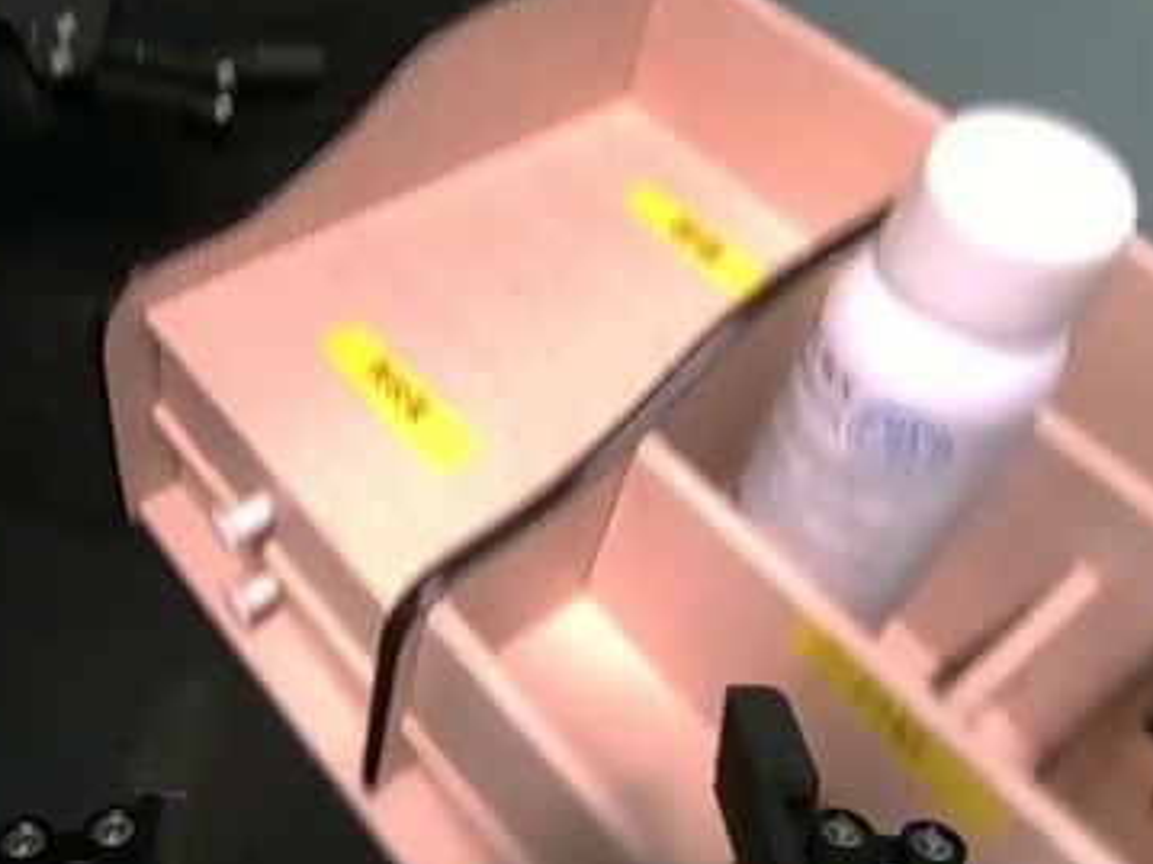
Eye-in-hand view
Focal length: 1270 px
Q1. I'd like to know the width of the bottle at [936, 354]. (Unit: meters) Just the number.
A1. 0.040

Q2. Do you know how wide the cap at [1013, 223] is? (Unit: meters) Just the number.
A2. 0.032

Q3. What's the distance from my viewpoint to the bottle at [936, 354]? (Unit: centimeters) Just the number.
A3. 21.9

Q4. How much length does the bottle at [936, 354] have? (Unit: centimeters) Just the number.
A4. 10.0

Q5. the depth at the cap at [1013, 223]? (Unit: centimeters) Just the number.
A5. 20.1

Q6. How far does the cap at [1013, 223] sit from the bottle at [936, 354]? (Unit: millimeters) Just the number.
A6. 28

